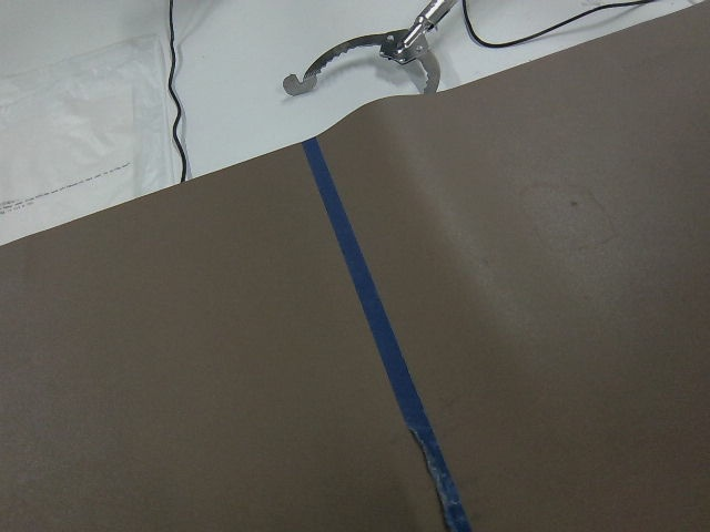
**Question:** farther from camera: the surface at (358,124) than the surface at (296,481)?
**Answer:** Yes

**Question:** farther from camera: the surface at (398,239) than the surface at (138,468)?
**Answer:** Yes

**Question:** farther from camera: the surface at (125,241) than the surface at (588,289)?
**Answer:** Yes

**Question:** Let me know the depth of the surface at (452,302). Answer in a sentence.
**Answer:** I'd estimate 258 mm.

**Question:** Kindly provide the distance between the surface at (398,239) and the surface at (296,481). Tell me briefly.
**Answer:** Around 133 mm.

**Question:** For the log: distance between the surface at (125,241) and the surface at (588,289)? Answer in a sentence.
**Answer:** That's roughly 264 mm.

